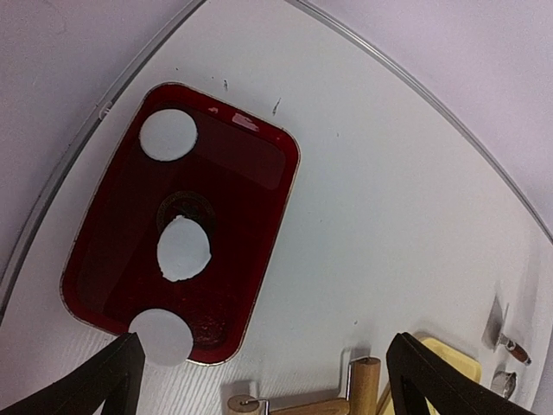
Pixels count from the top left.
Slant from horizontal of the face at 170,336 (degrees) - 29 deg
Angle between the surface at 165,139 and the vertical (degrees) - 84 deg
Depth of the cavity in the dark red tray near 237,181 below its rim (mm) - 14 millimetres
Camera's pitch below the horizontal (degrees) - 67 deg
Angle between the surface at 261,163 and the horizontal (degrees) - 1 deg
